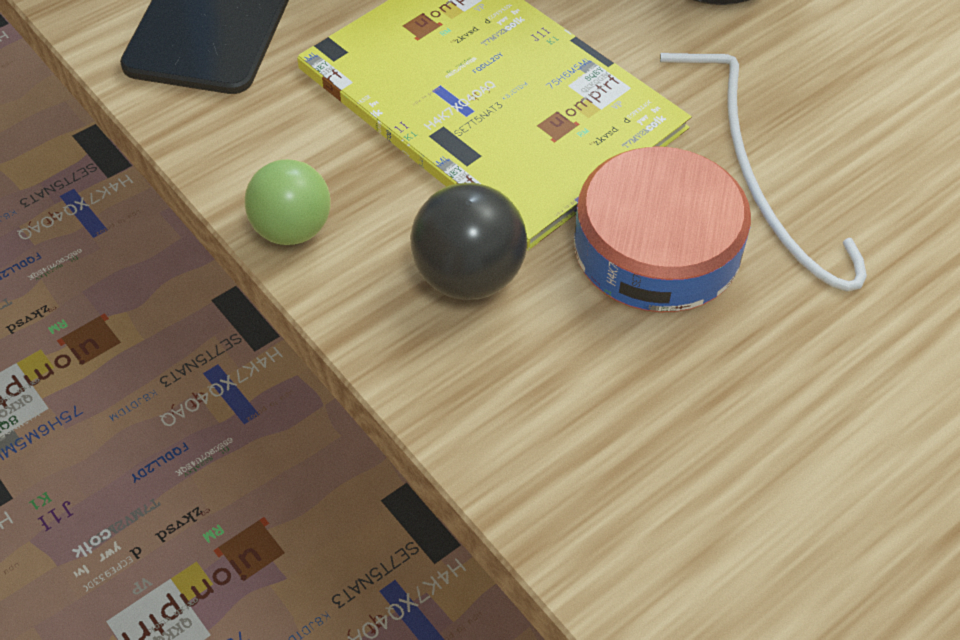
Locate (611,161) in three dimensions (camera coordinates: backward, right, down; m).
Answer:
(-0.660, 0.066, -0.079)

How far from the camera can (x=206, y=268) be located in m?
1.59

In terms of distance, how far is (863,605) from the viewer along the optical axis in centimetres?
55.9

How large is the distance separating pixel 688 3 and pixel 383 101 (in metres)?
0.20

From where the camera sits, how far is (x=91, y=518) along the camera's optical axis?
1.39m

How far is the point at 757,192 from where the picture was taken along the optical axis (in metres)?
0.69

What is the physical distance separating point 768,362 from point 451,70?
24.4cm

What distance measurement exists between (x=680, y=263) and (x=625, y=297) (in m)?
0.04

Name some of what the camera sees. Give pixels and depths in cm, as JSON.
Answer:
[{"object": "book", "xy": [492, 98], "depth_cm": 72.1}]

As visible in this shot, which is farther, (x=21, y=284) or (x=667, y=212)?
(x=21, y=284)

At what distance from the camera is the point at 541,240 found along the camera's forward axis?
2.213 ft

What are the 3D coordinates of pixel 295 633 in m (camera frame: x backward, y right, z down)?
(-1.321, -0.185, 0.314)

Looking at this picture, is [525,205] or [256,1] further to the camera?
[256,1]

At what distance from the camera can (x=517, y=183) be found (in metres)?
0.69

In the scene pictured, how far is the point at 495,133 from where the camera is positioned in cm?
70.6

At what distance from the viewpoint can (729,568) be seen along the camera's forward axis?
569mm

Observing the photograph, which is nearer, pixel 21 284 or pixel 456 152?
pixel 456 152

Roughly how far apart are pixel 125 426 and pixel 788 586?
1.04 metres
